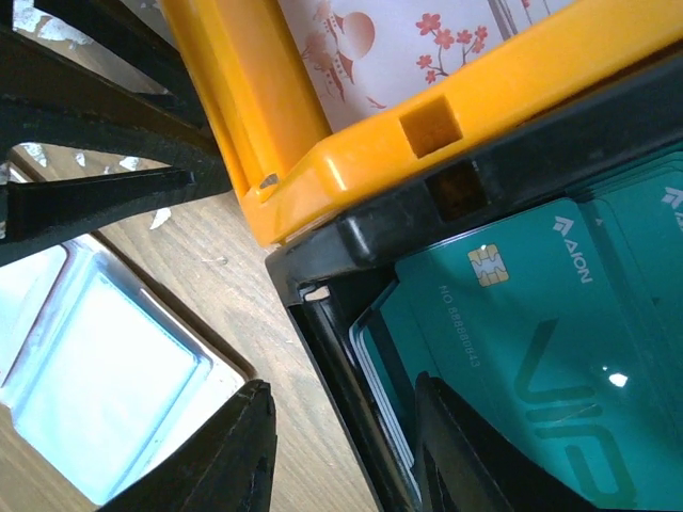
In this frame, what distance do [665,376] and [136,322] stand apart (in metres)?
0.178

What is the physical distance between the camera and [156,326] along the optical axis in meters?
0.164

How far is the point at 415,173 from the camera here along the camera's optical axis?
60mm

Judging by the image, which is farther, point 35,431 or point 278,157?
point 35,431

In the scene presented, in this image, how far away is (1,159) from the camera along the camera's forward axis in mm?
81

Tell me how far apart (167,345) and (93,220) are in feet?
0.217

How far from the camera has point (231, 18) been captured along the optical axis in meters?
0.103

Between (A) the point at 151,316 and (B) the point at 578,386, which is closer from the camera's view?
(B) the point at 578,386

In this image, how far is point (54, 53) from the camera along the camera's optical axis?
8.5 centimetres

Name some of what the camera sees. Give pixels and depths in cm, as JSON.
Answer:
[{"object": "teal cards", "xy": [534, 363], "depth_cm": 11.6}]

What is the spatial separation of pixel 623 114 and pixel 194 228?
0.144 meters

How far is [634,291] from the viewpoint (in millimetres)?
106

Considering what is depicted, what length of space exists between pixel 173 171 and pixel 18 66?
5.1cm

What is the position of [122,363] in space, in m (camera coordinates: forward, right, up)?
(0.173, -0.092, -0.044)

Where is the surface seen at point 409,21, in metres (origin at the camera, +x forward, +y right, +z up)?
(0.114, 0.018, 0.065)

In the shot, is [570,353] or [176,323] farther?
[176,323]

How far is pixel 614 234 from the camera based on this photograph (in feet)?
0.346

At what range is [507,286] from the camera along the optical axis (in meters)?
0.115
